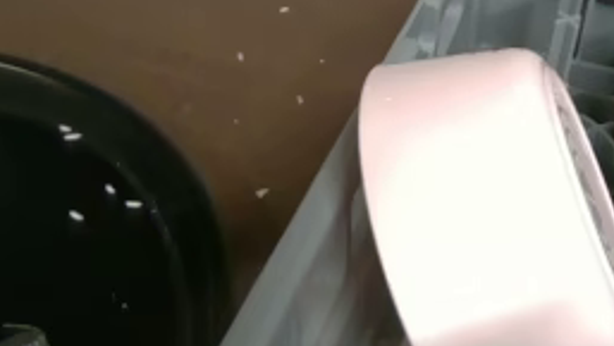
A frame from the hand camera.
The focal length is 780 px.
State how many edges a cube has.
Twelve edges.
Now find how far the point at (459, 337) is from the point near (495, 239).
My estimate is 25mm.
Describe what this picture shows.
A close view of a brown surface scattered with small white bits, with a round black item on the left and a pale pink object by a clear, greyish plastic container on the right.
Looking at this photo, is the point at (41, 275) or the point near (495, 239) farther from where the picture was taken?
The point at (41, 275) is more distant.
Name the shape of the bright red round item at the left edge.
The round item there is black, not red.
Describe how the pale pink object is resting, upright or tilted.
It is tilted, leaning at an angle.
